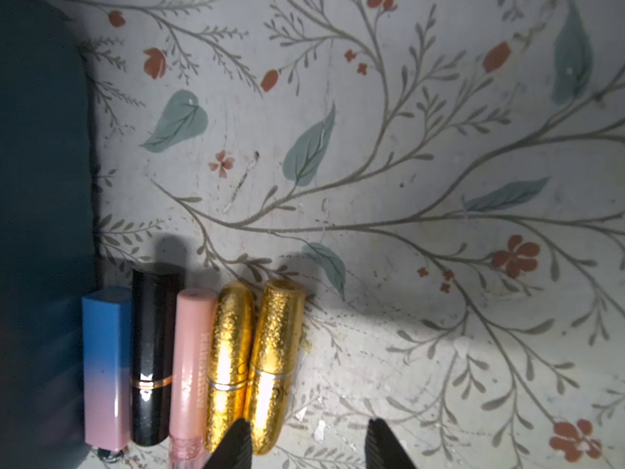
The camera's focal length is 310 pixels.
Prompt: Side offset from my fingertips to the gold lipstick at (278, 329)?
Response: Left 0.015 m.

Prompt: distance left right from fingers to the pink gloss at (196, 301)?
Response: Left 0.051 m.

Prompt: Is the pink gloss at (196, 301) beyond where the jaws end up after a 0.03 m advance along their pointing direction? Reply YES or NO.
Response: YES.

